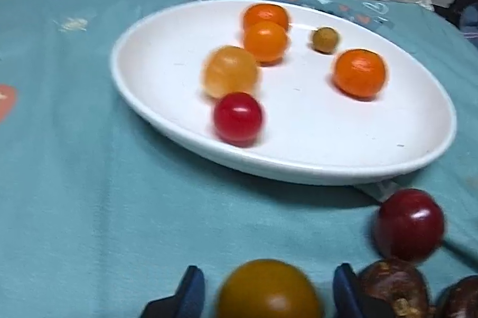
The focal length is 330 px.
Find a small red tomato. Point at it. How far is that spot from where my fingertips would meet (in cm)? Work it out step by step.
Where the fingertips would meet: at (266, 274), depth ≈ 13.1 cm
Small red tomato: at (239, 118), depth ≈ 17.0 cm
Forward = object depth - fingertip depth = 17.0 - 13.1 = 3.9 cm
Right of the fingertips ≈ -1.5 cm
Down from the fingertips ≈ -7.3 cm
Distance = √(forward² + right² + down²) = √(3.9² + (-1.5)² + (-7.3)²) = 8.4 cm
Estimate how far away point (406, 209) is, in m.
0.146
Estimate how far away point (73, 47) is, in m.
0.229
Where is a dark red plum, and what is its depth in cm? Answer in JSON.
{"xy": [409, 224], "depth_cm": 14.4}
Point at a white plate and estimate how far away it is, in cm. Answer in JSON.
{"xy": [161, 66], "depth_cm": 22.8}
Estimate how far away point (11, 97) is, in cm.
17.7
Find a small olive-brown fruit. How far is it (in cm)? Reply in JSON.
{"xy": [325, 39], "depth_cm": 28.6}
